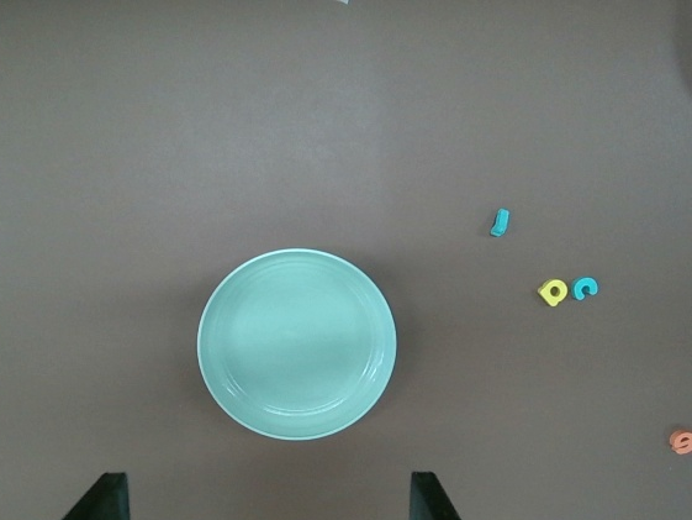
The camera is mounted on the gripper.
The axial distance from the jaws to the empty green plate at x=297, y=343 is thirty-three centimetres.
